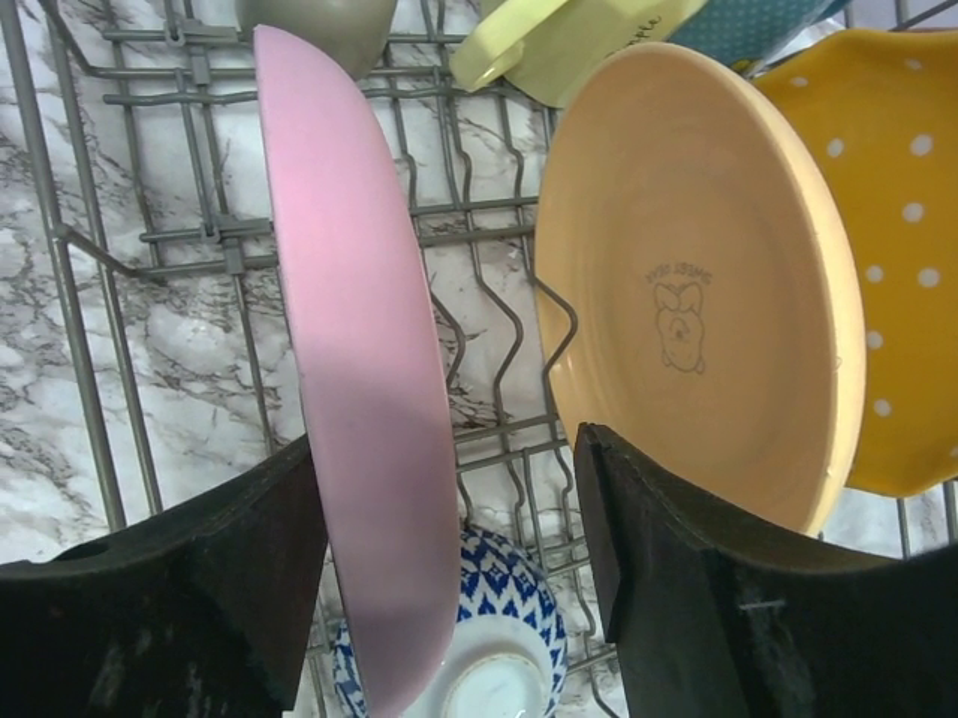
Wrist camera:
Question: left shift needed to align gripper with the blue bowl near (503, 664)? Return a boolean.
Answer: false

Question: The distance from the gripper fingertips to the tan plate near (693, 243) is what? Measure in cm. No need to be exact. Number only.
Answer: 12

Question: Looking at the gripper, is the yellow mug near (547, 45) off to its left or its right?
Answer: right

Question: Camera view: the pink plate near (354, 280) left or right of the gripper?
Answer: left

